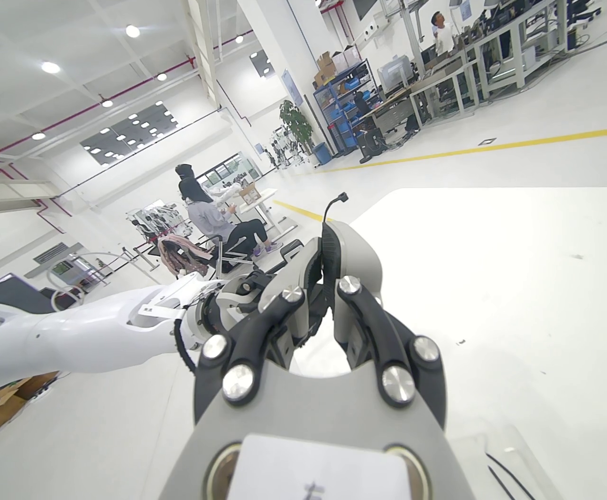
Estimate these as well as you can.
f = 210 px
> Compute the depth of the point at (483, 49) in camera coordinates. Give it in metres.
Approx. 3.100m.
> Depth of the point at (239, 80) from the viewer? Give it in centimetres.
Approx. 569.6cm.
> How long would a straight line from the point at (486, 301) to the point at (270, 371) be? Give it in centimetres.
Approx. 36.6cm.
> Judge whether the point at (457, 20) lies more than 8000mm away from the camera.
No.
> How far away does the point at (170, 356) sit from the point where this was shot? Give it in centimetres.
Approx. 194.3cm.
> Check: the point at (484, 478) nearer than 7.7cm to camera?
No.
